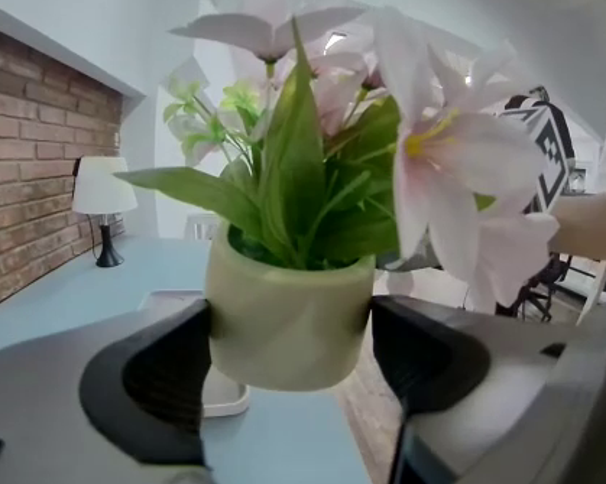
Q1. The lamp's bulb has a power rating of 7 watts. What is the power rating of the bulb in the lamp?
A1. The bulb in the lamp is rated at 7 watts.

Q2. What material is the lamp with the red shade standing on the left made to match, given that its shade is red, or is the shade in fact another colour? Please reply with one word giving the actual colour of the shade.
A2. White

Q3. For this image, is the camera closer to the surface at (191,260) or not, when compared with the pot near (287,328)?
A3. no

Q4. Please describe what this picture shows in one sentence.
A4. A gripper holds a pale green pot of artificial-looking pink and white flowers above a light blue surface, with a brick wall and a lamp in the background.

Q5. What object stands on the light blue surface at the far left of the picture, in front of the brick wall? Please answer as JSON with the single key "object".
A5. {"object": "table lamp"}

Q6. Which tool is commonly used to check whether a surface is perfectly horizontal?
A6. A spirit level

